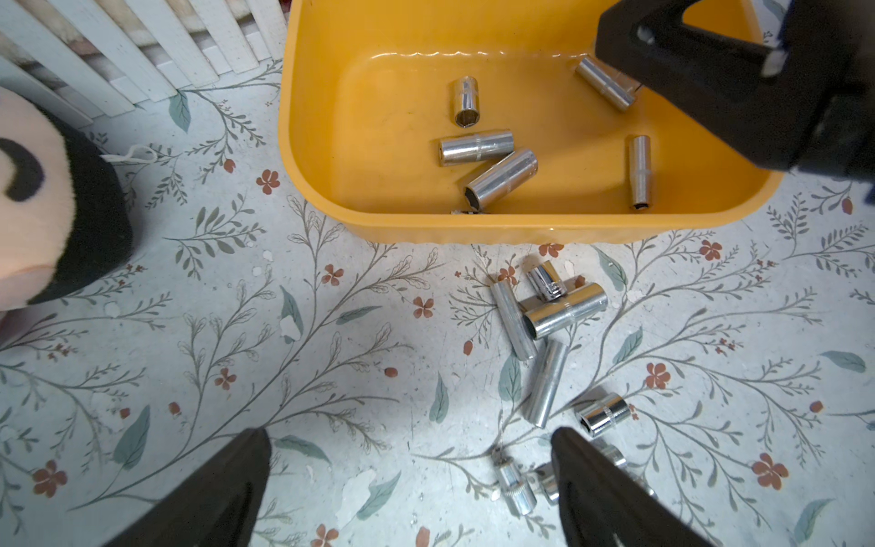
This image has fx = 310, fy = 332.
In the camera image, with column numbers increasing leftward, does the metal socket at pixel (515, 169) have a larger or smaller column number than the gripper?
Answer:
smaller
If a conveyor moved the metal socket sideways until it reached the gripper, would it carry the metal socket left or right in the camera image?
Answer:
left
